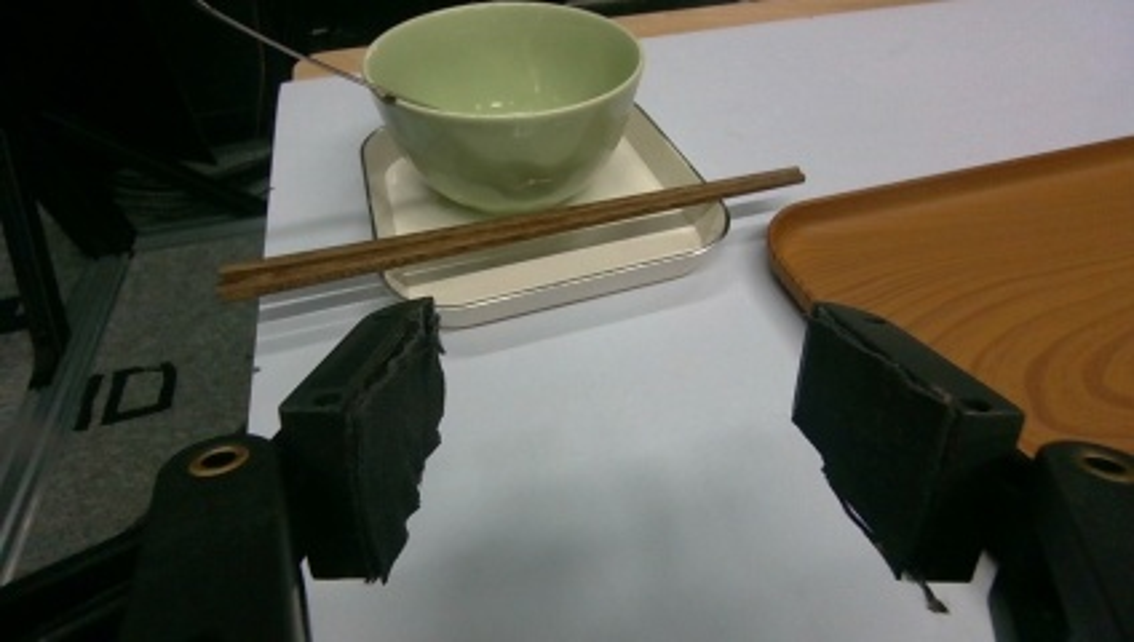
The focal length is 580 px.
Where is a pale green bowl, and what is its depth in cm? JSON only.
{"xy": [525, 68], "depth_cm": 30.6}
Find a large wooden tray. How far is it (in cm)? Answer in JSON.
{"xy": [982, 252], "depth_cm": 25.7}
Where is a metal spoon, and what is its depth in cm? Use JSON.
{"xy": [389, 97], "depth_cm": 22.2}
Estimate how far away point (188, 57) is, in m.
1.25
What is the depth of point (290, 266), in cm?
22.1
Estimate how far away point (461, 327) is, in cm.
23.2
